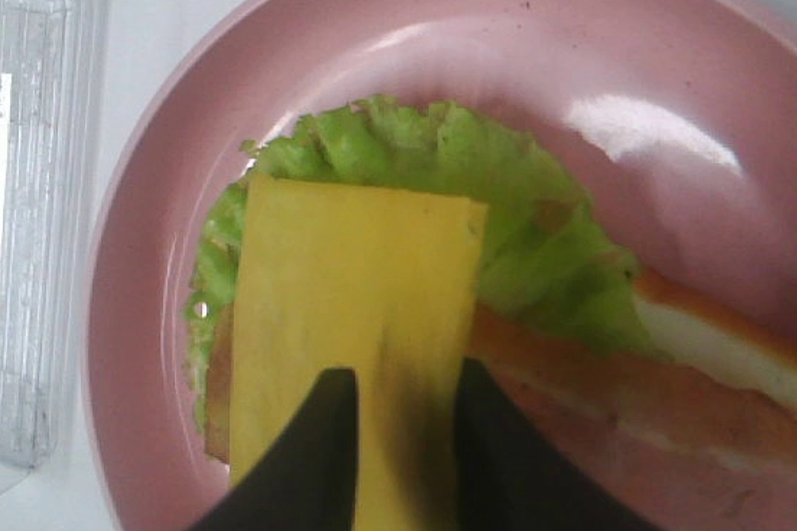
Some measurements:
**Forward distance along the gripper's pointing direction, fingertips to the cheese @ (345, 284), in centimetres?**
2

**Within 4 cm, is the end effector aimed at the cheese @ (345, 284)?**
yes

